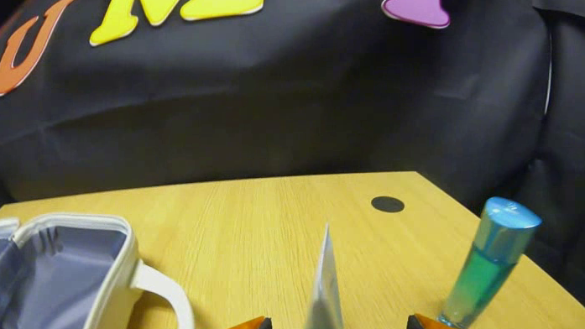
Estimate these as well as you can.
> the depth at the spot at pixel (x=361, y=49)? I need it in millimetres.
about 432 millimeters
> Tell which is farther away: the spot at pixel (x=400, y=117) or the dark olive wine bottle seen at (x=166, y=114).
I can't answer that: there isn't a dark olive wine bottle in the photo.
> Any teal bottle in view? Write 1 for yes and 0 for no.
1
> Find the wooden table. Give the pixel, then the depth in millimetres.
(x=246, y=241), 309 millimeters
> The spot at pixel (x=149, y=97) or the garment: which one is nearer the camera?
I don't see the garment anywhere in the frame.
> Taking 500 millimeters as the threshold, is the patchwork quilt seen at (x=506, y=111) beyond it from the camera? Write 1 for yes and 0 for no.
There isn't a patchwork quilt in this view.
